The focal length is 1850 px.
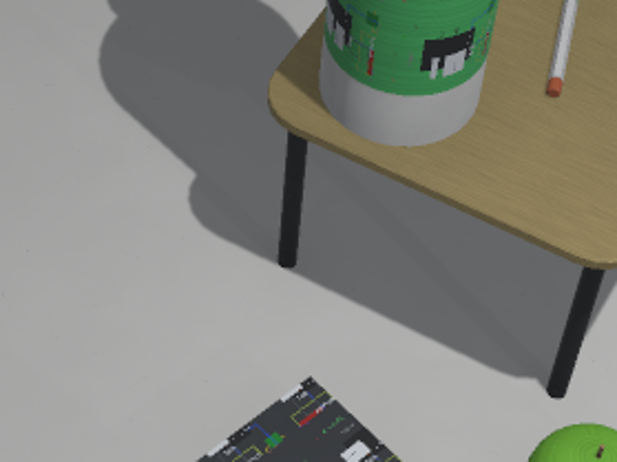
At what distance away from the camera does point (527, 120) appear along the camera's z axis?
3.313 ft

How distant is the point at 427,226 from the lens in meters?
1.149

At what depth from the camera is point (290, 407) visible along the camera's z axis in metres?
1.024

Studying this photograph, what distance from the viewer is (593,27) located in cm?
105.6

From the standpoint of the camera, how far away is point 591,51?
3.426 feet
